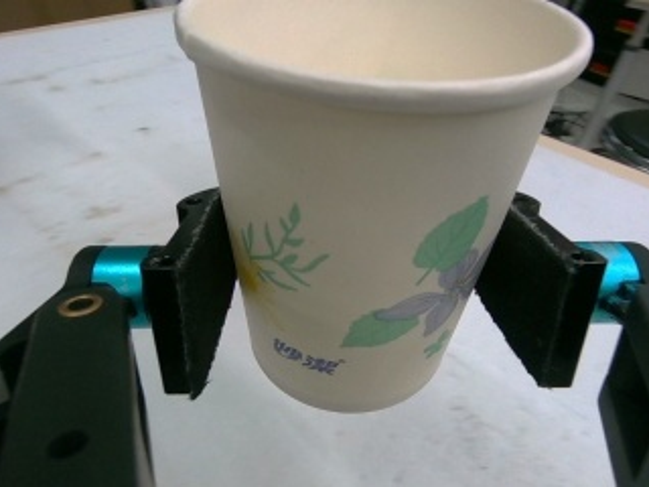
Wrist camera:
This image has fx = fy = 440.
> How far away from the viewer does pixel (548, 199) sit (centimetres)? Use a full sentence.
Pixel (548, 199) has a depth from the camera of 33.8 centimetres.
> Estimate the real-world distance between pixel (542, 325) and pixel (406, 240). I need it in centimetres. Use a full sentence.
Pixel (406, 240) lies at a distance from pixel (542, 325) of about 3.2 centimetres.
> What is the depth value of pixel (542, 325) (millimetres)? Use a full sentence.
Looking through the camera, pixel (542, 325) is about 79 millimetres away.
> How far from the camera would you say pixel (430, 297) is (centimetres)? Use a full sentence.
From where the picture was taken, pixel (430, 297) is about 8.0 centimetres away.
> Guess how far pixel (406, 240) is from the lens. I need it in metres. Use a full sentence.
From where the picture was taken, pixel (406, 240) is about 0.067 metres away.
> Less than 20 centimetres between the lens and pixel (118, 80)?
No.
